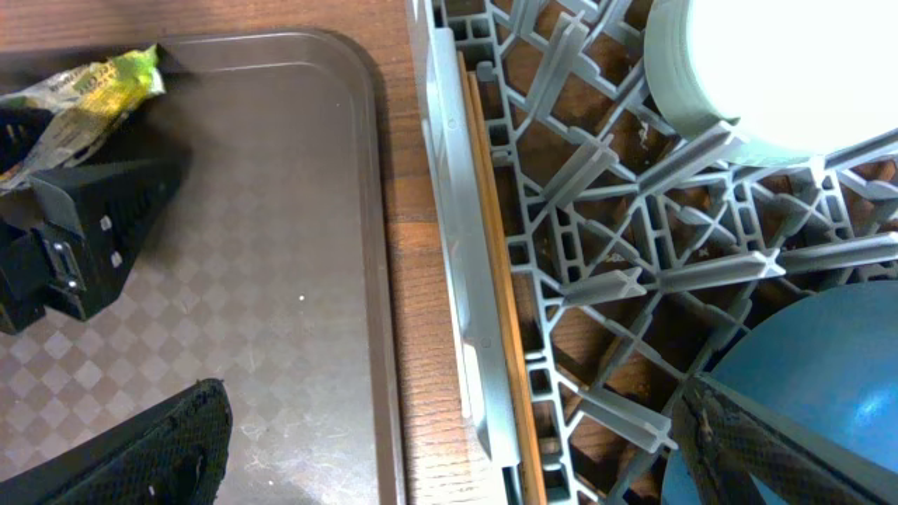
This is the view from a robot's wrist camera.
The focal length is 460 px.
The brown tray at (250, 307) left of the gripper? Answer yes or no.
Yes.
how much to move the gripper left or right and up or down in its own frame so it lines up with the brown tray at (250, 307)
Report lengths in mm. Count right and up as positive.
(-109, -63)
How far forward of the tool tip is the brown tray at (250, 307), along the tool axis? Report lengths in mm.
144
